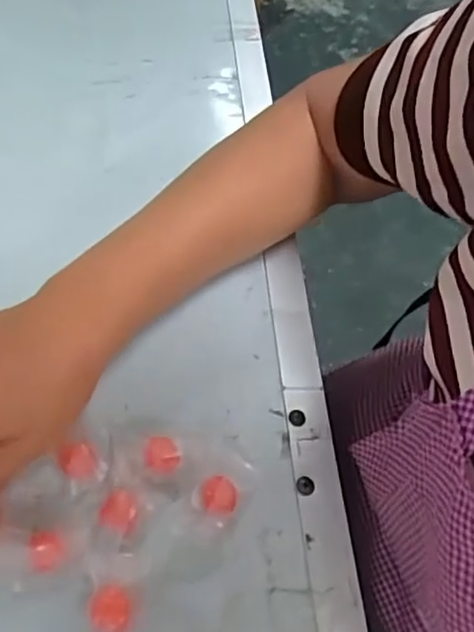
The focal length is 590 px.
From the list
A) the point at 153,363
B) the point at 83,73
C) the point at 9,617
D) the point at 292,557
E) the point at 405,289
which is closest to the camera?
the point at 9,617

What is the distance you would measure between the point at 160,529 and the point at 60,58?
1.292 ft

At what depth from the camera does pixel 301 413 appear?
363 millimetres

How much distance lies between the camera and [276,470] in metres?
0.34

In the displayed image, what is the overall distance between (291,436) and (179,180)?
0.17 m

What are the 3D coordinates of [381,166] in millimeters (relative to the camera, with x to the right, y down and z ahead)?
(73, -78, 320)

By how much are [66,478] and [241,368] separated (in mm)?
125

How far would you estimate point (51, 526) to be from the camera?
0.31 meters

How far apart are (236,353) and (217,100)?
0.24 m

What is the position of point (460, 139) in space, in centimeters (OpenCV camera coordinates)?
(9.7, -7.9, 27.9)

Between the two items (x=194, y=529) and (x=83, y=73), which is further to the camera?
(x=83, y=73)

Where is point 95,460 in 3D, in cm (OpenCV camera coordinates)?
(-8.2, 8.2, 32.9)

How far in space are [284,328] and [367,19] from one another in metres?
1.58

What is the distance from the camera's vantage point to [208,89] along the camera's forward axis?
50.5 centimetres

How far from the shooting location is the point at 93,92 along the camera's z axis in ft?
1.59

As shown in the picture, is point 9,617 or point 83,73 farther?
point 83,73

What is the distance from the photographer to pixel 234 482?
338 millimetres

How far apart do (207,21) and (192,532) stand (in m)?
0.45

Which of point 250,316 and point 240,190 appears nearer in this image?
point 240,190

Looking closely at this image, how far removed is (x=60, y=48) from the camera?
0.49 meters

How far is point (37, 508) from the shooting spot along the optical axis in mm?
317

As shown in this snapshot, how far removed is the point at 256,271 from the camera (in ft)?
1.31

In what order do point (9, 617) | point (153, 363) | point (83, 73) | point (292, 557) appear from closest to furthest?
point (9, 617) → point (292, 557) → point (153, 363) → point (83, 73)
